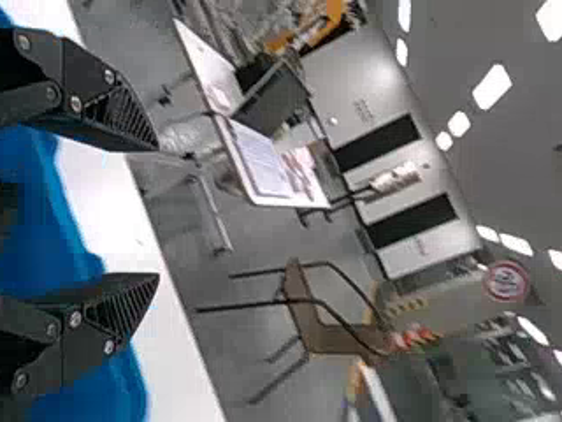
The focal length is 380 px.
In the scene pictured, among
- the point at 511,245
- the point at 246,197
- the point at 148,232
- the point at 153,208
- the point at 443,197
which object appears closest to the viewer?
the point at 148,232

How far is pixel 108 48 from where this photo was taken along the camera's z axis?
2.069 meters

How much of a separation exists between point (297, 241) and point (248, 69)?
110.96 inches

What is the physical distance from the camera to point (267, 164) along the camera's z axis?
1.264m

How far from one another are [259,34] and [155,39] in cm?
289.9

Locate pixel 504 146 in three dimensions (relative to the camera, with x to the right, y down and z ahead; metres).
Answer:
(3.071, -0.880, 5.175)

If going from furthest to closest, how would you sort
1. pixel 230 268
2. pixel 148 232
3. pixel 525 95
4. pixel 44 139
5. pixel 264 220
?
pixel 525 95
pixel 264 220
pixel 230 268
pixel 148 232
pixel 44 139

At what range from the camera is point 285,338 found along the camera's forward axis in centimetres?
267.8

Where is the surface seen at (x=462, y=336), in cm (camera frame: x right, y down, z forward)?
(468.5, 324.1, 975.9)

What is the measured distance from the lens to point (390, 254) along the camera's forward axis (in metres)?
9.730

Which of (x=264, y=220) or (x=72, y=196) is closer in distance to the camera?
(x=72, y=196)

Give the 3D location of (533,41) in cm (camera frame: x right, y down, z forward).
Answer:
(232.6, -156.6, 346.5)

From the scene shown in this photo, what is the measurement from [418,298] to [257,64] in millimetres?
7356

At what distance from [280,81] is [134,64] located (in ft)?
5.067

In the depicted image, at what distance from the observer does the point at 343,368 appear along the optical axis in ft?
11.974

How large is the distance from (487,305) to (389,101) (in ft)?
15.608

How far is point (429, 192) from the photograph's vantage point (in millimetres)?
9158

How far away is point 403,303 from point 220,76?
7.494 meters

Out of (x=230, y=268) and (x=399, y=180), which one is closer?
(x=230, y=268)

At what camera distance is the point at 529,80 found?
381.1 centimetres

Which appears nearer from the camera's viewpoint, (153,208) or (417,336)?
(153,208)

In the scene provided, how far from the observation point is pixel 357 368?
4.078m

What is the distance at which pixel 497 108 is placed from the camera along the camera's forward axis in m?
4.848
